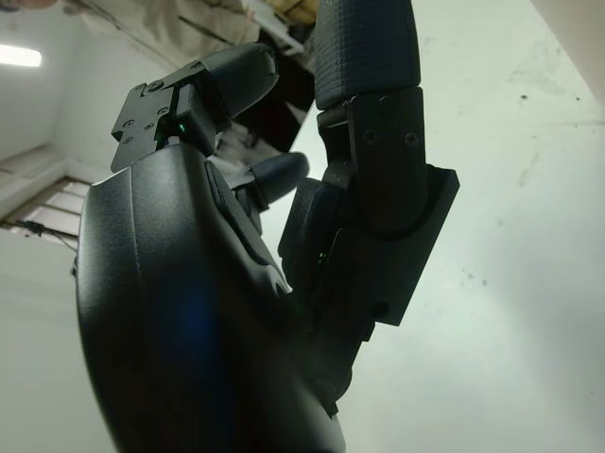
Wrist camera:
- Of the surface at [523, 285] and the surface at [31, 47], which has the smaller depth?
- The surface at [523, 285]
- Of the two, the surface at [564, 307] and the surface at [52, 420], which one is farther back?
- The surface at [52, 420]
- From this vantage point, how far off is the surface at [396, 103] (centimetres)?
- Roughly 6.8 cm
- Tell me the distance from the viewpoint to the surface at [389, 369]. Use centimetres.
- Roughly 19.7 cm
- Is the surface at [544, 153] nearer than 9 cm to the camera or not? True or false?
- False
- Please compute the straight-line distance between the surface at [396, 103] and the surface at [389, 369]. Use centimetres.
- Roughly 19.0 cm
